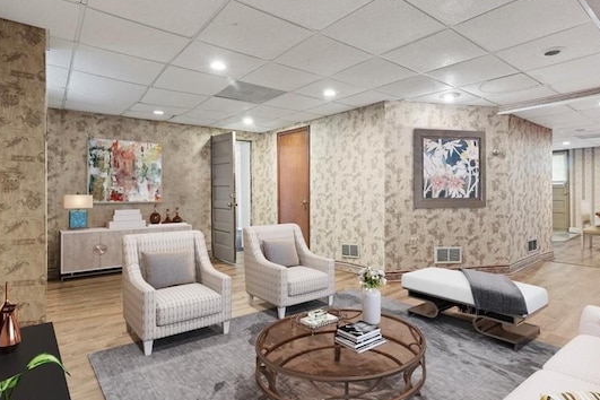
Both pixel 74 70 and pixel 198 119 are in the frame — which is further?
pixel 198 119

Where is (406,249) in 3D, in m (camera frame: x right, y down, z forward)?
(1.56, 0.72, 5.16)

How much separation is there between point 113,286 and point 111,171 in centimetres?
208

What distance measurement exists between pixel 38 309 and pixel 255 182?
515cm

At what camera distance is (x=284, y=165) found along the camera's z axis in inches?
276

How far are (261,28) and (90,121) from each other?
444cm

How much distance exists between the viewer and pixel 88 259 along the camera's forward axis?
550 cm

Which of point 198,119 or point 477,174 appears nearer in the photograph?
point 477,174

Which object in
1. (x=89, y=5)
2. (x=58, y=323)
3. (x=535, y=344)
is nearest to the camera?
(x=89, y=5)

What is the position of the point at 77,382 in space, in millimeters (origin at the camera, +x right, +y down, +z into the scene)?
(-1511, 1240, 2554)

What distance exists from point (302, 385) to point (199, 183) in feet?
17.5

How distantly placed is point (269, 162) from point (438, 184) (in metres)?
3.57

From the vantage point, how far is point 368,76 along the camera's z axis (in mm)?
3887

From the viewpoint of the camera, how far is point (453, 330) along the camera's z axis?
3262 millimetres

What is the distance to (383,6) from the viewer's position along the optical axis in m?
2.42

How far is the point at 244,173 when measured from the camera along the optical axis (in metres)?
9.29

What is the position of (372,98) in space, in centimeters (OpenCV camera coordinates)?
(102, -142, 489)

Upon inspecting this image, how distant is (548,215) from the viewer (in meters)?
6.60

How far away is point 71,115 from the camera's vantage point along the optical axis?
229 inches

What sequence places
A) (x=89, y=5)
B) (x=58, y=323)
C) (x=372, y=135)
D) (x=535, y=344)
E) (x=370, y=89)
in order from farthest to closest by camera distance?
(x=372, y=135) → (x=370, y=89) → (x=58, y=323) → (x=535, y=344) → (x=89, y=5)

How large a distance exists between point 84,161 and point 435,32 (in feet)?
18.4

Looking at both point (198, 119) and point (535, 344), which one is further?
point (198, 119)

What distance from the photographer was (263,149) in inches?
300
